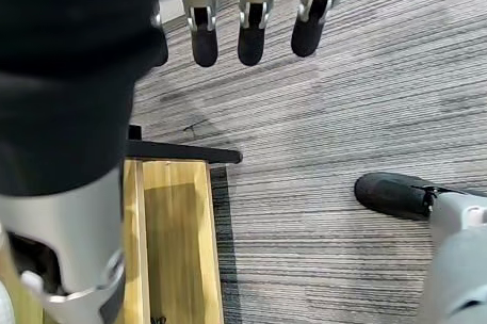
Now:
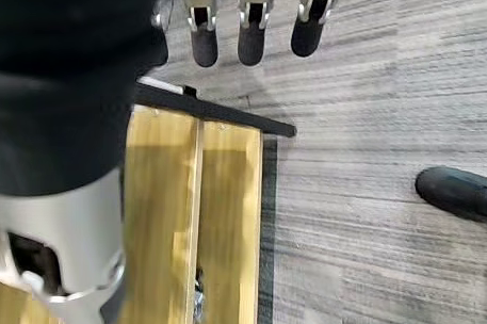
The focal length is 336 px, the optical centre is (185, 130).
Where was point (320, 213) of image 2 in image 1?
[275, 234]
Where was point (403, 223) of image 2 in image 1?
[350, 231]
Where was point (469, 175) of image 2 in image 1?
[398, 176]
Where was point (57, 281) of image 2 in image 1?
on the gripper
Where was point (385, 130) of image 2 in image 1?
[320, 145]
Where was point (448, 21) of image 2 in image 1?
[356, 39]
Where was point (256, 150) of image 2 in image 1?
[203, 181]
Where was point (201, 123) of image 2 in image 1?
[139, 164]
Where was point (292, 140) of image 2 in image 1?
[239, 165]
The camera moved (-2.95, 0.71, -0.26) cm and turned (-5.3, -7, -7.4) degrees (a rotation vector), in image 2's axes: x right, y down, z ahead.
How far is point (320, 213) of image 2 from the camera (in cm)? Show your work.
In image 1: (275, 234)
Lens distortion: small
With the camera's turn undone = (275, 234) rotated by (5.3, 7, 7.4) degrees = (305, 218)
Parallax in x = 305 - 320 = -15 px
Pixels from centre = 305 - 185 = 120 px
Depth = (focal length * move right - pixels from centre * move ahead) / parallax = (336 * (-2.95) - 120 * (-0.26)) / (-15) = (-991.2 - (-31.2)) / (-15) = -960 / (-15) = 64.0 cm
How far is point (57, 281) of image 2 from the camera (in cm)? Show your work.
In image 1: it moves with the camera, so can't triangulate
Estimated depth ~ 7.2 cm
